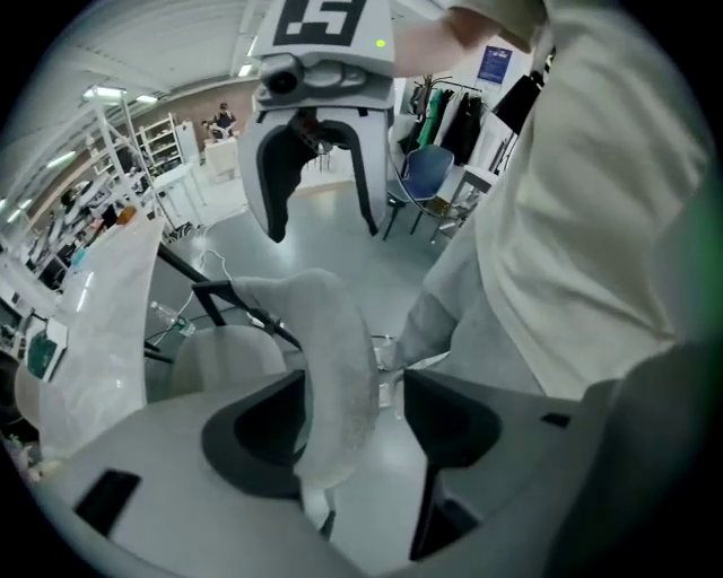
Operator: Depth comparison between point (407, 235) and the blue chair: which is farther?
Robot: point (407, 235)
